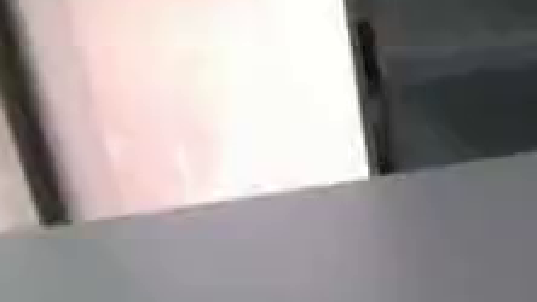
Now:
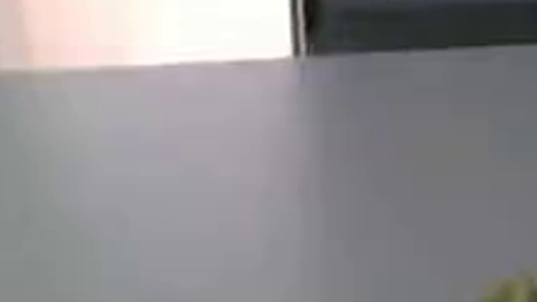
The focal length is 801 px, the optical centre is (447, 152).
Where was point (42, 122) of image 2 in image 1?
[78, 300]
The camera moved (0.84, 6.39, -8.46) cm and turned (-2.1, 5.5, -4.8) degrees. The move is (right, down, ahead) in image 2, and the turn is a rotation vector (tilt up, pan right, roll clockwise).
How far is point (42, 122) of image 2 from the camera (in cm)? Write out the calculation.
In image 1: (78, 300)
Lens distortion: small
Without the rotation = (78, 300) rotated by (2.1, -5.5, 4.8) degrees = (-28, 241)
Disparity in y = 241 - 122 = 119 px
Pixels from centre = 241 - 152 = 89 px
Depth = (focal length × move down - pixels from centre × move ahead) / disparity = (801 × 6.39 - 89 × (-8.46)) / 119 = (5118.39 - (-752.94)) / 119 = 5871.33 / 119 = 49.3 cm
